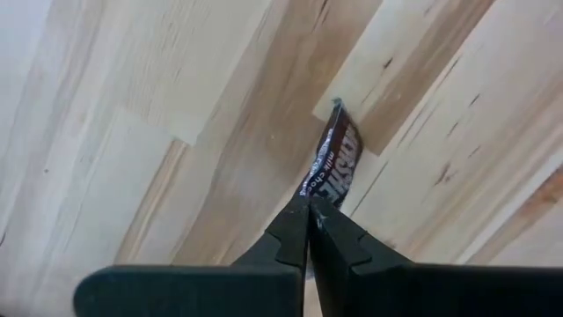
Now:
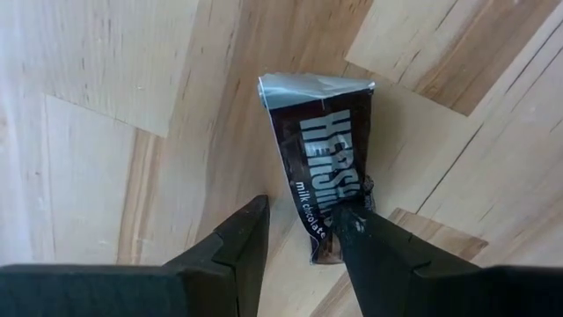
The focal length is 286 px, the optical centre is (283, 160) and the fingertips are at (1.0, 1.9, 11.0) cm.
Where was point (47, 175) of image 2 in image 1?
[98, 161]
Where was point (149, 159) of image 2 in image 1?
[175, 161]
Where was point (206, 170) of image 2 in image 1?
[213, 174]
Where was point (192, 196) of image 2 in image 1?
[198, 189]
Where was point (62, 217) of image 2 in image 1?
[94, 197]
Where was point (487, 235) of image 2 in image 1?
[397, 239]
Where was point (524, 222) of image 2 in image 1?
[415, 233]
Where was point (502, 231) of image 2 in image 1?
[405, 238]
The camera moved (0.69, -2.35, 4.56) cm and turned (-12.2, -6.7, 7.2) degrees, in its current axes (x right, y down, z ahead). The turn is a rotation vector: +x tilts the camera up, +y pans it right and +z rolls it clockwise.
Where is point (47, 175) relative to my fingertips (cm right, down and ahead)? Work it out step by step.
Same point in image 1: (98, 161)
Lens distortion: small
With the camera's turn undone = (98, 161) rotated by (12.2, 6.7, -7.2) degrees = (138, 122)
Parallax in x = 138 − 47 = 91 px
Pixels from centre = 138 − 283 = -145 px
Depth = (focal length × move right − pixels from centre × move ahead) ÷ parallax = (286 × 0.69 − (-145) × 4.56) ÷ 91 = (197.34 − (-661.2)) ÷ 91 = 858.54 ÷ 91 = 9.4 cm
Right of the camera = (x − centre x) × depth ÷ focal length = (47 − 283) × 9.4 ÷ 286 = -7.8 cm
Down from the camera = (y − centre y) × depth ÷ focal length = (175 − 160) × 9.4 ÷ 286 = 0.5 cm
Offset = (right, down, depth) − fingertips = (-7.8, 0.5, 9.4) − (1.0, 1.9, 11.0) = (-8.8, -1.4, -1.6) cm
Between the fingers? no
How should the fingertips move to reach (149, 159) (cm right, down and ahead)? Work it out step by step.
Same point in image 1: (175, 161)
Lens distortion: small
With the camera's turn undone = (175, 161) rotated by (12.2, 6.7, -7.2) degrees = (207, 112)
Parallax in x = 207 − 149 = 58 px
Pixels from centre = 207 − 283 = -76 px
Depth = (focal length × move right − pixels from centre × move ahead) ÷ parallax = (286 × 0.69 − (-76) × 4.56) ÷ 58 = (197.34 − (-346.56)) ÷ 58 = 543.9 ÷ 58 = 9.4 cm
Right of the camera = (x − centre x) × depth ÷ focal length = (149 − 283) × 9.4 ÷ 286 = -4.4 cm
Down from the camera = (y − centre y) × depth ÷ focal length = (159 − 160) × 9.4 ÷ 286 = 0.0 cm
Offset = (right, down, depth) − fingertips = (-4.4, 0.0, 9.4) − (1.0, 1.9, 11.0) = (-5.4, -1.9, -1.6) cm
Between the fingers? no
